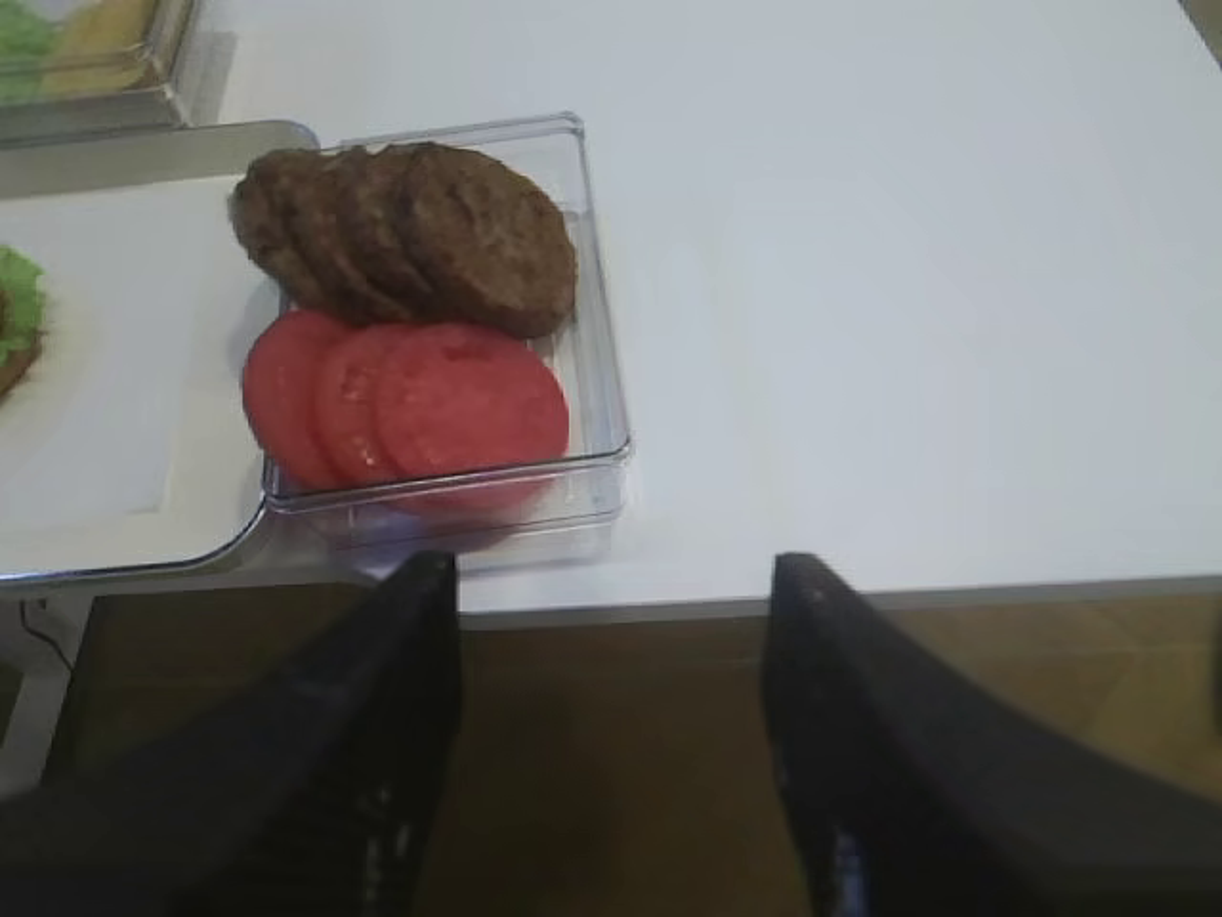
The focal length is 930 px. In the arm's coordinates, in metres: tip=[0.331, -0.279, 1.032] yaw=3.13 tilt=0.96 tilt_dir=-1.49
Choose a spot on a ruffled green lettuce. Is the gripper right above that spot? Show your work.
Ruffled green lettuce: at (20, 272)
Going straight down, the gripper lands at: (698, 868)
Gap right in the image ≈ -0.299 m
Gap up in the image ≈ 0.252 m
Image right, in the arm's axes = (cos(yaw), sin(yaw)) = (cos(3.13), sin(3.13)) = (-1.000, 0.012)
Image up, in the arm's axes = (-sin(yaw), cos(yaw)) = (-0.012, -1.000)
Move = gap right × image right + gap up × image up = -0.299 × (-1.000, 0.012) + 0.252 × (-0.012, -1.000) = (0.296, -0.256) m
Goal = tip + move = (0.331, -0.279) + (0.296, -0.256) = (0.627, -0.535) m
Distance to move = √(0.296² + (-0.256)²) = 0.391 m
Lined up (within 0.02 m)? 0.391 ≥ 0.02, so no
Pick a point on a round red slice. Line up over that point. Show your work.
Round red slice: at (287, 354)
Going straight down, the gripper lands at: (698, 868)
Gap right in the image ≈ -0.141 m
Gap up in the image ≈ 0.167 m
Image right, in the arm's axes = (cos(yaw), sin(yaw)) = (cos(3.13), sin(3.13)) = (-1.000, 0.012)
Image up, in the arm's axes = (-sin(yaw), cos(yaw)) = (-0.012, -1.000)
Move = gap right × image right + gap up × image up = -0.141 × (-1.000, 0.012) + 0.167 × (-0.012, -1.000) = (0.139, -0.169) m
Goal = tip + move = (0.331, -0.279) + (0.139, -0.169) = (0.470, -0.448) m
Distance to move = √(0.139² + (-0.169)²) = 0.219 m
Already lined up (within 0.02 m)? 0.219 ≥ 0.02, so no
